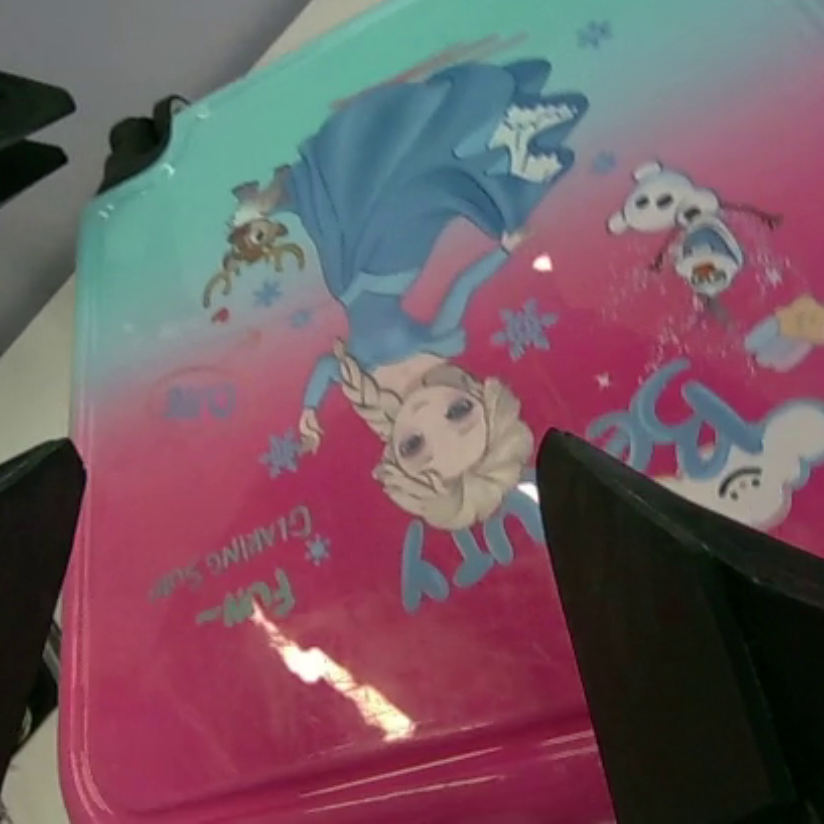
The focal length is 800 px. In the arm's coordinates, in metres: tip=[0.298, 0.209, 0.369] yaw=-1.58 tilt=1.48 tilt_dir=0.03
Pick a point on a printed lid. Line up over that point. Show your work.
Printed lid: at (454, 383)
Going straight down, the gripper lands at: (497, 608)
Gap right in the picture ~ -0.006 m
Gap up in the picture ~ 0.078 m
Picture right, in the arm's axes = (cos(yaw), sin(yaw)) = (cos(-1.58), sin(-1.58)) = (-0.009, -1.000)
Picture up, in the arm's axes = (-sin(yaw), cos(yaw)) = (1.000, -0.009)
Move = gap right * picture right + gap up * picture up = -0.006 * (-0.009, -1.000) + 0.078 * (1.000, -0.009) = (0.078, 0.005) m
Goal = tip + move = (0.298, 0.209) + (0.078, 0.005) = (0.376, 0.214) m
Distance to move = sqrt(0.078**2 + 0.005**2) = 0.078 m
Lined up to begin with (within 0.02 m)? 0.078 >= 0.02, so no
